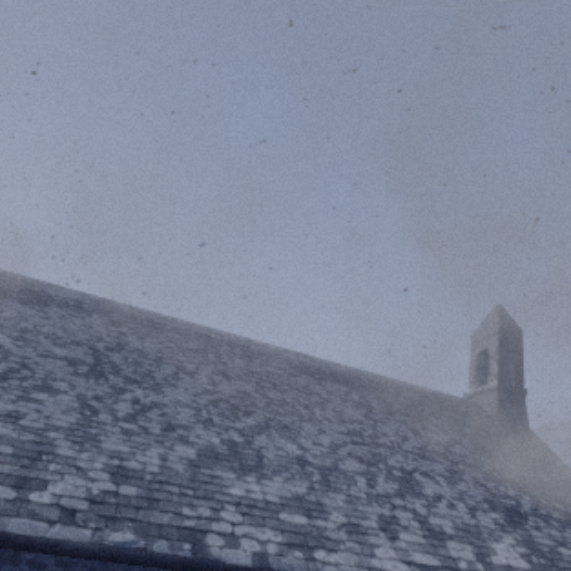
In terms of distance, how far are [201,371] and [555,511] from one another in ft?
32.4

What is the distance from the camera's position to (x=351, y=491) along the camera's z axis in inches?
473

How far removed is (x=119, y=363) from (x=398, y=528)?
7.22m

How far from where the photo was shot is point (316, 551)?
9.97 m

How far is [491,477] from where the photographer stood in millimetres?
14815

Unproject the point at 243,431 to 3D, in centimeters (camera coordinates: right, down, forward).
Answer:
(-83, 325, 1280)

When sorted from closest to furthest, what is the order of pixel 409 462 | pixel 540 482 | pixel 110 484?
pixel 110 484, pixel 409 462, pixel 540 482

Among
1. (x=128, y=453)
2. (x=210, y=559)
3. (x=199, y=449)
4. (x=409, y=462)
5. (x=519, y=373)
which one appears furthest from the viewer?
(x=519, y=373)

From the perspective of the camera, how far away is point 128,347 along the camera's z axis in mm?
14912

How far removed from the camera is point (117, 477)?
1016cm

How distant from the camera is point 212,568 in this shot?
898 centimetres

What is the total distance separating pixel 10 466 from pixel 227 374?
631 cm

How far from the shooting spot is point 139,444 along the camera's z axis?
11190 millimetres

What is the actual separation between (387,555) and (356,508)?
126cm

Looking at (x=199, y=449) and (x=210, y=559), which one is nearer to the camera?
(x=210, y=559)

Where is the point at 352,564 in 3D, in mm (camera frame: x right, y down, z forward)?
(1227, 4947, 9939)

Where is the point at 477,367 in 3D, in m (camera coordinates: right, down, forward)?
(7.20, 3.15, 20.82)

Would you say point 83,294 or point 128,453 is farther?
point 83,294

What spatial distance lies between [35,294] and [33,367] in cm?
399

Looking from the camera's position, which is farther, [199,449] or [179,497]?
[199,449]

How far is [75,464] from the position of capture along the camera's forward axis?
1013 cm

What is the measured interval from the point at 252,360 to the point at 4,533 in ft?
29.5

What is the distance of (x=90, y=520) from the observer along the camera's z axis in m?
9.05
